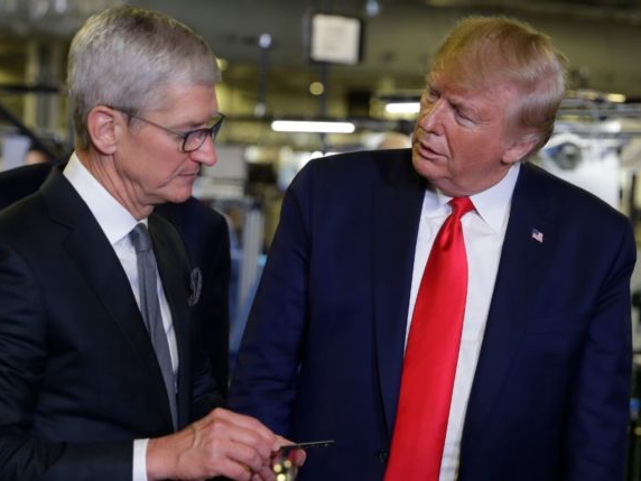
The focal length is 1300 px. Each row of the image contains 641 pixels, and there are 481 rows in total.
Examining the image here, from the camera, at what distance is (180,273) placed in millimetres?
2084

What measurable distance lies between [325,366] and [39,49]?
1894 cm

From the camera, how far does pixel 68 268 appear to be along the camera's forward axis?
177 centimetres

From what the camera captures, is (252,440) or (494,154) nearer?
(252,440)

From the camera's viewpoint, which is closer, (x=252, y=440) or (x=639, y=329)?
(x=252, y=440)

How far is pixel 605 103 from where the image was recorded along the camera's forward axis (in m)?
5.75

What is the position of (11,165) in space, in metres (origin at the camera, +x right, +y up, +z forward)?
(-2.41, 0.59, 10.15)

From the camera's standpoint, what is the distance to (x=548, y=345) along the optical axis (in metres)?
2.11

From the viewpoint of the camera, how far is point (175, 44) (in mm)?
1830

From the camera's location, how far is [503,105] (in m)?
2.09

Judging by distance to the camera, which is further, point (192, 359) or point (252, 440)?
point (192, 359)

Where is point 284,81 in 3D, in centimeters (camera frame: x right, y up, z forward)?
(-74, 325, 2656)

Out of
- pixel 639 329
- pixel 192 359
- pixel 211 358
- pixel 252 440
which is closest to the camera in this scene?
pixel 252 440

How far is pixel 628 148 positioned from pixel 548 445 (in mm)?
4753

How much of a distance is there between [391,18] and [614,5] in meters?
3.86

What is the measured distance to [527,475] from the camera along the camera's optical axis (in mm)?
2147

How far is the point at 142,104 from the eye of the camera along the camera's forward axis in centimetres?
182

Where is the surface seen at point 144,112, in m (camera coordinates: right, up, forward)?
(-0.25, 0.18, 1.82)

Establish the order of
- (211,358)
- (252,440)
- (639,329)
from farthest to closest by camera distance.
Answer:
(639,329)
(211,358)
(252,440)

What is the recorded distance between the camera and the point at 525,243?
213 cm

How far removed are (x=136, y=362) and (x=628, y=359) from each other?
2.82ft

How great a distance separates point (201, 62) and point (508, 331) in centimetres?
65

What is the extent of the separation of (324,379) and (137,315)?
0.42m
